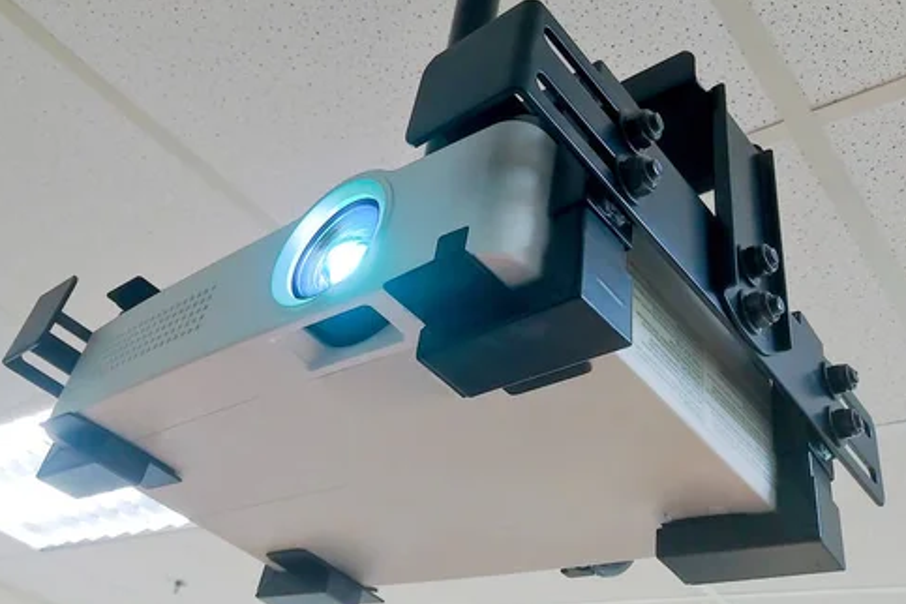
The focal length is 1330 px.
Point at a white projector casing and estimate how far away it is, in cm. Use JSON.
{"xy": [409, 426], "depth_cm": 70.9}
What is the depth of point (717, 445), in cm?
66.3
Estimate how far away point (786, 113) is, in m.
0.985
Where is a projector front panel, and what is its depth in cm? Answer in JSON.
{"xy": [402, 242], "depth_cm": 63.6}
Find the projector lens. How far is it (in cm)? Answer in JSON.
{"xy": [336, 248], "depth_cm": 69.6}
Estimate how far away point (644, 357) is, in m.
0.635
